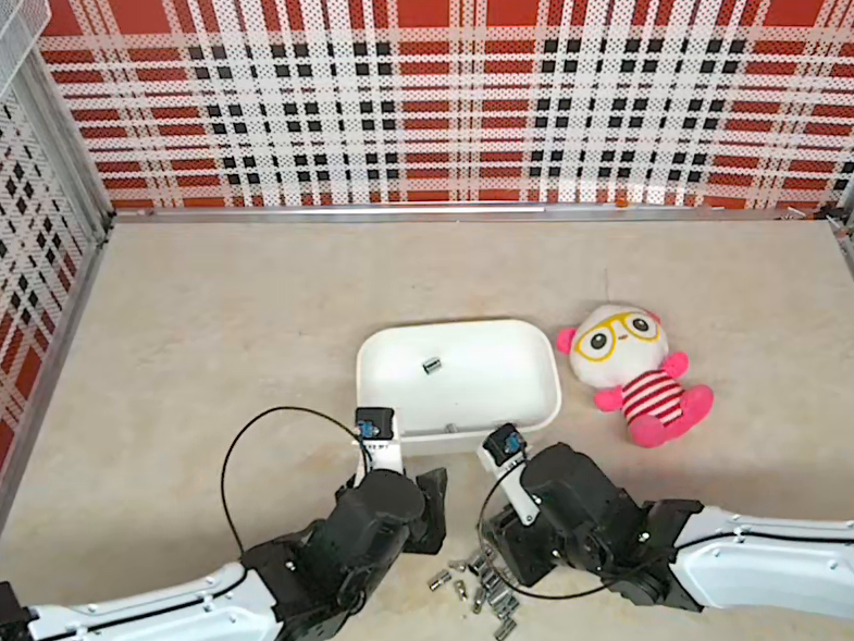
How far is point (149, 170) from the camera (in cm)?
123.6
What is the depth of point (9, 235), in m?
1.042
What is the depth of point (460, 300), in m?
1.134
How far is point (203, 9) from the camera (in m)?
1.012
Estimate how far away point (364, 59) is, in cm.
108.0
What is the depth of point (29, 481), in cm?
96.4
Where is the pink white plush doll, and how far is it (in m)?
(618, 349), 0.986 m
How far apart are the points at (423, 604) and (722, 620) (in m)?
0.320
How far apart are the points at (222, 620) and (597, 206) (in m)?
0.911
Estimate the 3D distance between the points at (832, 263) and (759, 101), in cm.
27.5
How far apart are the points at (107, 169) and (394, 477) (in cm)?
80.7
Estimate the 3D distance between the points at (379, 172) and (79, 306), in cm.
48.9
